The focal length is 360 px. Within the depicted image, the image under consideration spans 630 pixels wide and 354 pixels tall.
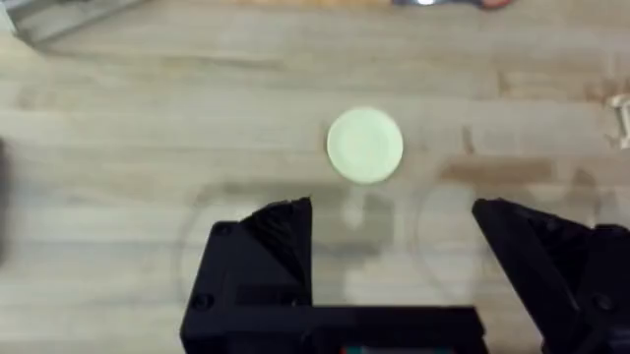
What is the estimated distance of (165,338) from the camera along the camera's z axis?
1.649 ft

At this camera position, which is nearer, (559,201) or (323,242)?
(323,242)

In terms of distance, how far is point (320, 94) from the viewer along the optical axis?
54.5cm

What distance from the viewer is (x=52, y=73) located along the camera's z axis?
51.4 centimetres

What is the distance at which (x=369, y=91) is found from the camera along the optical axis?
552mm

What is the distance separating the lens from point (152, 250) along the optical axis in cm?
50.8

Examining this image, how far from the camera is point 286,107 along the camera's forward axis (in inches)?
21.21

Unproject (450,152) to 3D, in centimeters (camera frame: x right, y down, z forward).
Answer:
(21.4, -4.3, 55.5)

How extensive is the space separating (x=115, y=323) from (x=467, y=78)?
63.5cm

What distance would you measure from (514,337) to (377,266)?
238 mm

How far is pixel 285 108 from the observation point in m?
0.538

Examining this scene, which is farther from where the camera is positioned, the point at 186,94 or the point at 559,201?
the point at 559,201

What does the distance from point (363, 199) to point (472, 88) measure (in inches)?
9.75

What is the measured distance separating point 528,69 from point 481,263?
32.0 cm

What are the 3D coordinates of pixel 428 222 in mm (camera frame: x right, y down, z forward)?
(177, 64, 544)

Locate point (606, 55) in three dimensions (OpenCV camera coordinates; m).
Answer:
(0.487, -0.207, 0.592)

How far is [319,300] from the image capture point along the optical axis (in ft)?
1.719

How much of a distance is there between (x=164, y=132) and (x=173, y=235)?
15.0cm

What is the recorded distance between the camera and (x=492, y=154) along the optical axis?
561 millimetres

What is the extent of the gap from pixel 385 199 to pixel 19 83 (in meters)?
0.553

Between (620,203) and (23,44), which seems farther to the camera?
(620,203)
